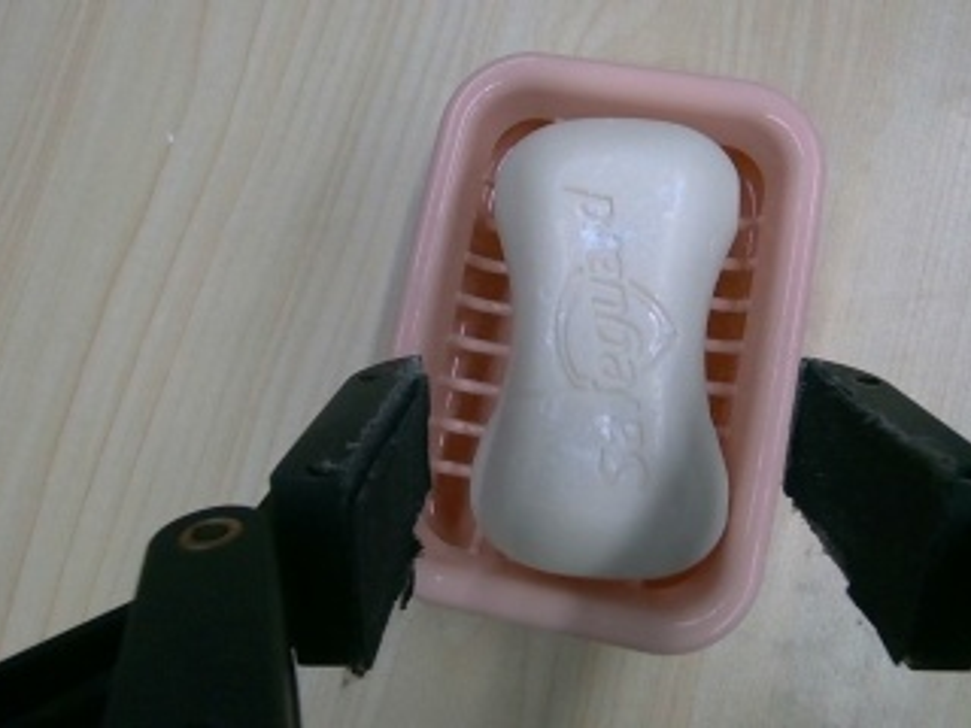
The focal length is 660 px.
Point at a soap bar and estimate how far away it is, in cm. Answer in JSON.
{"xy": [599, 474], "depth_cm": 12.1}
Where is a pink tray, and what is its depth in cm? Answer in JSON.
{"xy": [672, 614], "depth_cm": 13.2}
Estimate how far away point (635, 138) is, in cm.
12.8
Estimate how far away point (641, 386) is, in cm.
12.2
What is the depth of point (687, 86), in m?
0.14
